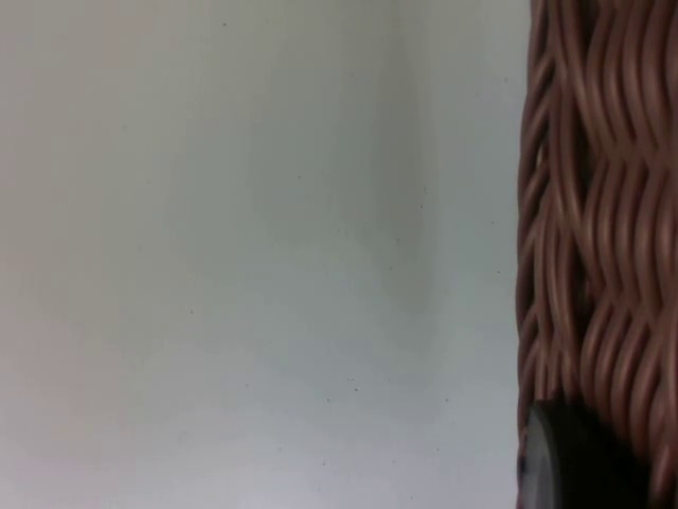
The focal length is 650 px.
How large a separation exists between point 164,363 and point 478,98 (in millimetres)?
223

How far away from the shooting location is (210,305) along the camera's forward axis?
300 mm

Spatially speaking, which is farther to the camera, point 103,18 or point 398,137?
point 398,137

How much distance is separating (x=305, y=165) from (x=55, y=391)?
151 millimetres

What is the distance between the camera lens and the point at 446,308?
0.360 metres

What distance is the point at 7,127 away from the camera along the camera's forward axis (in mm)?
263

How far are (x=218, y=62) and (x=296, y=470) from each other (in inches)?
7.79

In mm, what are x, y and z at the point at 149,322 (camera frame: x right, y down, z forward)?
(-85, 25, 288)

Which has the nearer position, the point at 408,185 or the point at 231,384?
the point at 231,384

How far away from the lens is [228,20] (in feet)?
0.997

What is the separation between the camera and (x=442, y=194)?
358 mm

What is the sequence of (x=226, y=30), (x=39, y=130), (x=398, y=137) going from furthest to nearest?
(x=398, y=137)
(x=226, y=30)
(x=39, y=130)

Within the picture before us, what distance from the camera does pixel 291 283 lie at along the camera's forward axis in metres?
0.318

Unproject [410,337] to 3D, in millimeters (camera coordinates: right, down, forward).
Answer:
(36, 38, 349)

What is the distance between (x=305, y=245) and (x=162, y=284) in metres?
0.072

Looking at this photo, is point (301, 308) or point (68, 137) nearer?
point (68, 137)

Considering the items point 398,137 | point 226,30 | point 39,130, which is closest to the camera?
point 39,130

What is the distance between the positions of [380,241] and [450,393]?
9.5cm

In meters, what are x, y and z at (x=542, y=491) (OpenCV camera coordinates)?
(0.034, 0.038, 0.110)

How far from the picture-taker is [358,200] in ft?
1.097

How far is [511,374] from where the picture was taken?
381 mm

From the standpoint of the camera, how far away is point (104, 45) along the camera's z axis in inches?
11.00

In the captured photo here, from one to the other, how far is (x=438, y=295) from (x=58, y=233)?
0.632 feet
